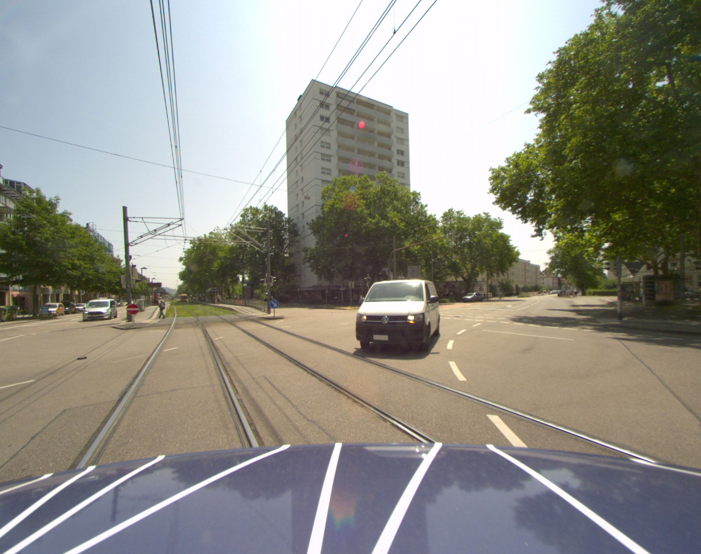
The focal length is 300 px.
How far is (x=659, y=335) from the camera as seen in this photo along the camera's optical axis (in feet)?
36.5

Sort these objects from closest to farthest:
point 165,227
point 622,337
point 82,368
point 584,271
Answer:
point 82,368, point 622,337, point 165,227, point 584,271

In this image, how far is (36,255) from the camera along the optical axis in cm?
2944

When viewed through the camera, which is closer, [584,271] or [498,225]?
[498,225]

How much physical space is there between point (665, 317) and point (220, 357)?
22.8 meters

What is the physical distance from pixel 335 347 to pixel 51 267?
3705cm

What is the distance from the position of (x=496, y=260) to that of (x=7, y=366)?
68.4m

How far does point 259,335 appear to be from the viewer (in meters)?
11.9

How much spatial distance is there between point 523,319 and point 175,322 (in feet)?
72.1

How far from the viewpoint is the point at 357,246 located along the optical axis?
174 feet

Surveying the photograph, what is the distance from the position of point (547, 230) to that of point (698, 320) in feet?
59.2

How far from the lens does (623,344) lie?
29.2 feet

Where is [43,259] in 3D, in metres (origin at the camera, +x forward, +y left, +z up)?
(28.57, 30.86, 1.75)

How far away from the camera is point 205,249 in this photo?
70.5 meters

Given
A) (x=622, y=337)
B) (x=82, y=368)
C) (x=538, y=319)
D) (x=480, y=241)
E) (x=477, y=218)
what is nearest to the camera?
(x=82, y=368)

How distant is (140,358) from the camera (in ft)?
26.1

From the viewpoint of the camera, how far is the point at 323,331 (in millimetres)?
12930

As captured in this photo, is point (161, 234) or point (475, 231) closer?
point (161, 234)

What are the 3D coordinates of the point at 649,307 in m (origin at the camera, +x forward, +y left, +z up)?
(23.73, -23.08, -2.44)

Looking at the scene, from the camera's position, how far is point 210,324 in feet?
57.2

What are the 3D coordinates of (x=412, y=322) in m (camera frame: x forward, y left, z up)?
(7.61, -1.57, -1.19)

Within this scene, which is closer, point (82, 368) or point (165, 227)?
point (82, 368)

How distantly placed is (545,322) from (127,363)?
57.1ft
